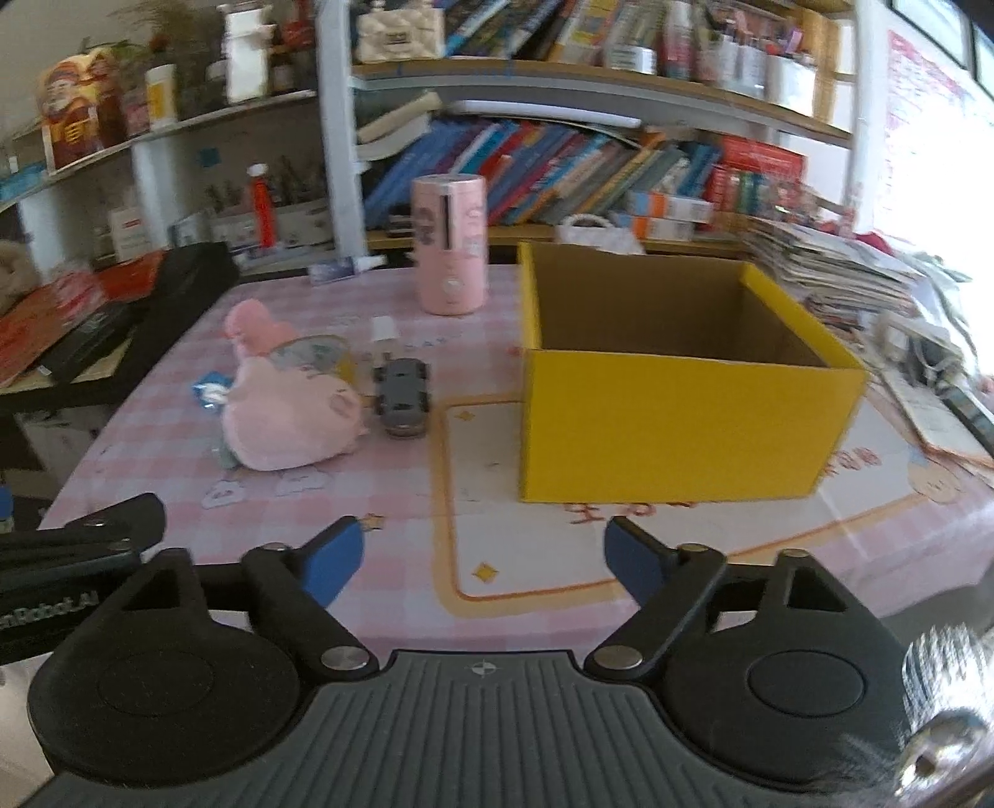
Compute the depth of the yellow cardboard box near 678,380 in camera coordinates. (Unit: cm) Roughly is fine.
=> 24cm
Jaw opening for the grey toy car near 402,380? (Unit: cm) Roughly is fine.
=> 4cm
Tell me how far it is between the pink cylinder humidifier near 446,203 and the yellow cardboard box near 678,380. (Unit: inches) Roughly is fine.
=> 13in
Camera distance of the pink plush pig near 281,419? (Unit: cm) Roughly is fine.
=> 30cm
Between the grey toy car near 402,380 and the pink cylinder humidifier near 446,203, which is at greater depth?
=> the pink cylinder humidifier
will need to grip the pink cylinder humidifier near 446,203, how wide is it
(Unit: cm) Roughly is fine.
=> 8cm
